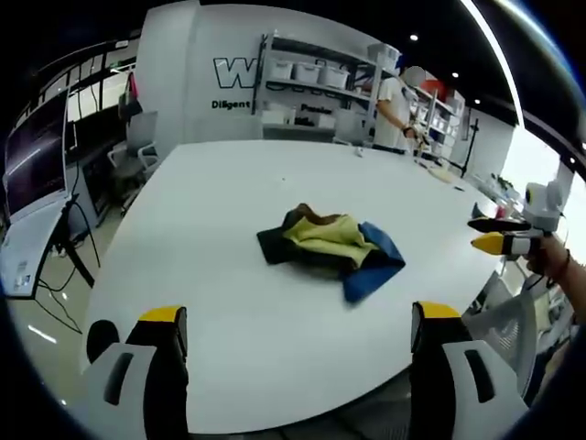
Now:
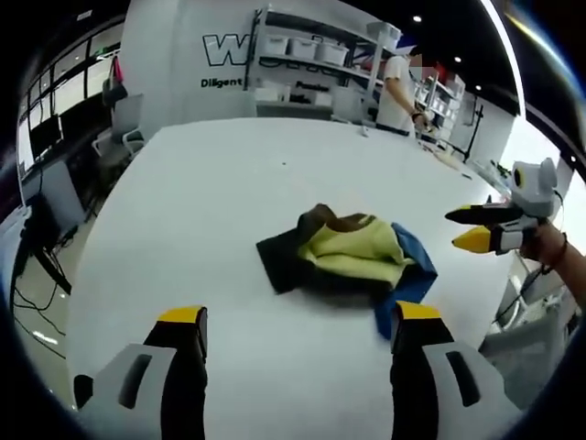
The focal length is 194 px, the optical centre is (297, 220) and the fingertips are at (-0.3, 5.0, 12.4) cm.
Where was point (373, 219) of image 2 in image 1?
[343, 216]
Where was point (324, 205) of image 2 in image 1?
[304, 204]
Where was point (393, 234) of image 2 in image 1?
[356, 224]
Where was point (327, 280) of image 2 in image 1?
[306, 256]
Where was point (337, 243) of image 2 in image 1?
[314, 231]
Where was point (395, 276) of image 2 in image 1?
[359, 256]
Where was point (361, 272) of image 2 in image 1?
[331, 251]
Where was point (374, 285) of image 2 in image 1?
[341, 262]
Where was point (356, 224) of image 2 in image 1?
[331, 220]
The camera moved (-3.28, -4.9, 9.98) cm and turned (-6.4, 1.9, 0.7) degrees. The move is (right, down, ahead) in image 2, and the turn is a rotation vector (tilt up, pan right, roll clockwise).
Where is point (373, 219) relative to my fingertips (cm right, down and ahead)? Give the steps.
In image 1: (343, 216)
Lens distortion: small
Without the rotation = (343, 216) rotated by (6.4, -1.9, -0.7) degrees = (336, 194)
Shift in x = 336 - 373 = -37 px
Pixels from centre = 336 - 297 = 39 px
Depth = (focal length · move right - pixels from centre · move ahead) / shift = (194 · (-3.28) - 39 · 9.98) / (-37) = (-636.32 - 389.22) / (-37) = -1025.54 / (-37) = 27.7 cm
Right of the camera ≈ 11.4 cm
Down from the camera ≈ -0.1 cm
Offset = (right, down, depth) - fingertips = (11.4, -0.1, 27.7) - (-0.3, 5.0, 12.4) = (11.7, -5.1, 15.3) cm
Between the fingers? no
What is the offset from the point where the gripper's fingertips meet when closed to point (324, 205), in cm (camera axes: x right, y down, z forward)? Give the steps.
In image 1: (304, 204)
Lens distortion: small
Without the rotation = (304, 204) rotated by (6.4, -1.9, -0.7) degrees = (297, 182)
Shift in x = 297 - 324 = -27 px
Pixels from centre = 297 - 297 = 0 px
Depth = (focal length · move right - pixels from centre · move ahead) / shift = (194 · (-3.28) - 0 · 9.98) / (-27) = (-636.32 - 0) / (-27) = -636.32 / (-27) = 23.6 cm
Right of the camera ≈ 3.4 cm
Down from the camera ≈ -1.7 cm
Offset = (right, down, depth) - fingertips = (3.4, -1.7, 23.6) - (-0.3, 5.0, 12.4) = (3.7, -6.7, 11.2) cm
Between the fingers? no
